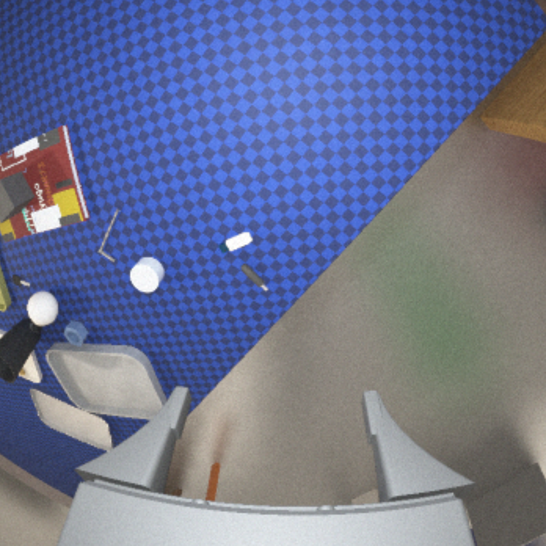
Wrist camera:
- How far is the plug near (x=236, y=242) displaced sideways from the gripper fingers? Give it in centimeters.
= 7.1 to the left
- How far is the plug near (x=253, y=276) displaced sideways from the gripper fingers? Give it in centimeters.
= 5.2 to the left
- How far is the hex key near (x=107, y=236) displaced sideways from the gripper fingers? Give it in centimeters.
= 25.9 to the left
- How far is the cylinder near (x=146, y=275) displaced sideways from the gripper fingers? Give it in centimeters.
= 19.7 to the left
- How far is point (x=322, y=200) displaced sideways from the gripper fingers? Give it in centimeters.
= 3.6 to the right
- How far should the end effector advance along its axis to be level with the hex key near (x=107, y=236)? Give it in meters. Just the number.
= 0.293
